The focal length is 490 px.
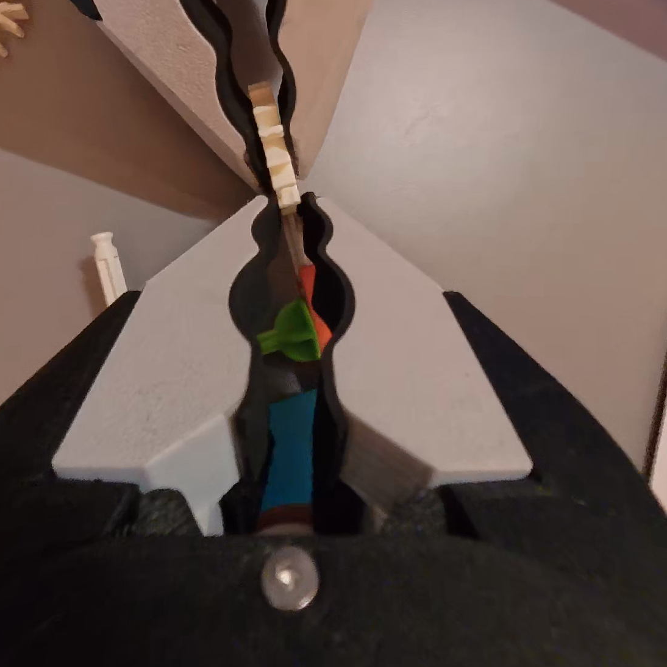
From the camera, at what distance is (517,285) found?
17.5cm

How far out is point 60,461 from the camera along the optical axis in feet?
0.216

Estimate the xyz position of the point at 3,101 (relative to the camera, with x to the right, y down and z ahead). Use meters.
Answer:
(-0.101, -0.072, 0.132)

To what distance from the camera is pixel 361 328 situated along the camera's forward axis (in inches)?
3.43

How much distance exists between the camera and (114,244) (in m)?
0.144

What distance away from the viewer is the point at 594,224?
7.05 inches

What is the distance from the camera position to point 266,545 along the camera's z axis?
0.057 m

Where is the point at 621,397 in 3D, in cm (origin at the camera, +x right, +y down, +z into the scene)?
(9.9, 1.8, 18.6)

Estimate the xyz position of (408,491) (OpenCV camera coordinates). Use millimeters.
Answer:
(10, 19, 73)

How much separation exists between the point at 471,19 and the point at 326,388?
157mm

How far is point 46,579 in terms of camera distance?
0.174 feet

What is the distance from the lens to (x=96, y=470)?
0.216 feet

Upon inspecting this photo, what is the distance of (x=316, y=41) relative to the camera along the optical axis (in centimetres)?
10.0
